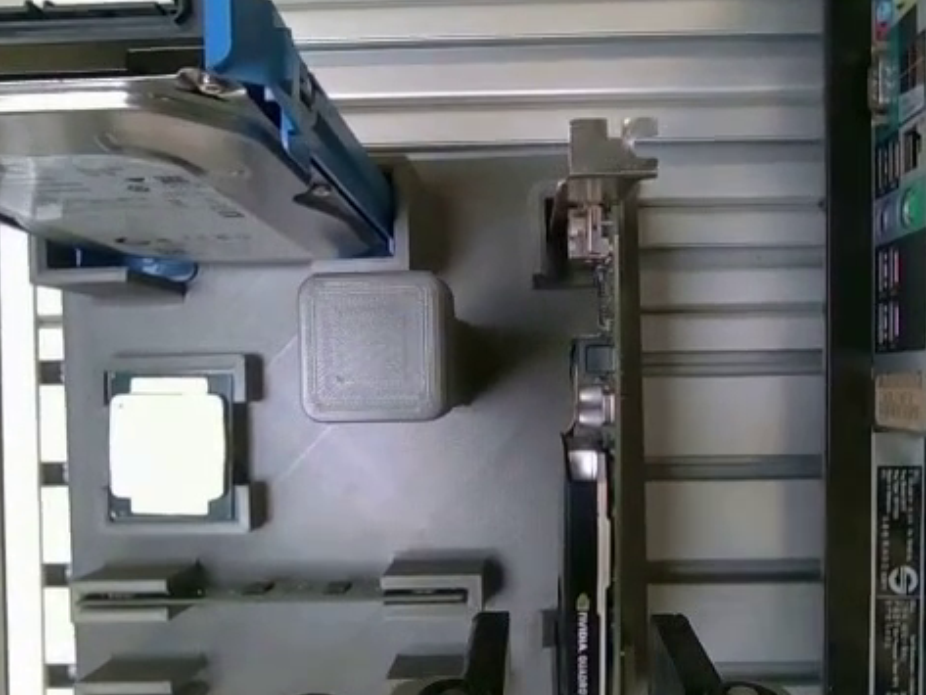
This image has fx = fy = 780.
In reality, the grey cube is 2.9 cm wide.
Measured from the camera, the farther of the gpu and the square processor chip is the square processor chip.
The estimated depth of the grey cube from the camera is 14.8 cm.
